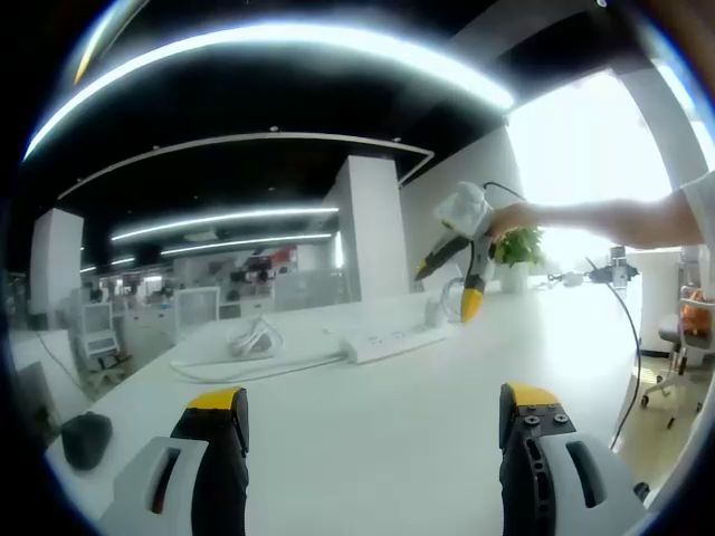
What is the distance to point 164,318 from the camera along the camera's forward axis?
5.471ft

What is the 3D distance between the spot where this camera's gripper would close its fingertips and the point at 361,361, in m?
0.234

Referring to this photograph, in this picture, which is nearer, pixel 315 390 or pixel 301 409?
pixel 301 409

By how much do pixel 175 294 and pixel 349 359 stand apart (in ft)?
5.803

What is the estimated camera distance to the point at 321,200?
4496mm

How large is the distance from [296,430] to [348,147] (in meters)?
3.375

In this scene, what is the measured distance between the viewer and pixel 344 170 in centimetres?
328.9

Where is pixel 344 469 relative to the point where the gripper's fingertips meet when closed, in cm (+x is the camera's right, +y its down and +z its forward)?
(-1.4, 8.9, 0.9)

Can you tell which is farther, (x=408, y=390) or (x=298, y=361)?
(x=298, y=361)

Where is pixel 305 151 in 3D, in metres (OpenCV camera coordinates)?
(-0.848, -1.786, 2.856)

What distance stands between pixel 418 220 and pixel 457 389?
144.01 inches

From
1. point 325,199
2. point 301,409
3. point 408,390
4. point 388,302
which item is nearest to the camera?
point 301,409

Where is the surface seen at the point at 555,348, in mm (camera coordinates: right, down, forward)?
(285, 104, 261)

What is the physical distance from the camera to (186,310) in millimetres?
1464

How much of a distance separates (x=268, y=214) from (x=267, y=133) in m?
2.216

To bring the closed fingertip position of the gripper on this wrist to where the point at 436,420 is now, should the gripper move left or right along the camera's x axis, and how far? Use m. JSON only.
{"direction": "right", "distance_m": 0.067}

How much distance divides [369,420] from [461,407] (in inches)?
3.64

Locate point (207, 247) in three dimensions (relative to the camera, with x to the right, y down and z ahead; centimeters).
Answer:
(-316.3, -65.1, 389.3)

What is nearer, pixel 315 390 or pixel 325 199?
pixel 315 390

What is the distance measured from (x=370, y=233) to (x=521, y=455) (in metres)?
3.323

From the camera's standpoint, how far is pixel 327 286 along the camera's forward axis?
4.869 feet

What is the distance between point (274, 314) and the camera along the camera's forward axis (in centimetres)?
96.8

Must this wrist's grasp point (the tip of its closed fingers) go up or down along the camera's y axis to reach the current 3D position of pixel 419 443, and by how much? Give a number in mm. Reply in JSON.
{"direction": "down", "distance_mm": 83}

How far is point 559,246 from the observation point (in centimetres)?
162.5

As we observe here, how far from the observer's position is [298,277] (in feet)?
4.777

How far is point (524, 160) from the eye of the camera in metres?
1.786

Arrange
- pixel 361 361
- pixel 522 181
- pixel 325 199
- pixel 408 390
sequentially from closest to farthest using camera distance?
pixel 408 390 < pixel 361 361 < pixel 522 181 < pixel 325 199
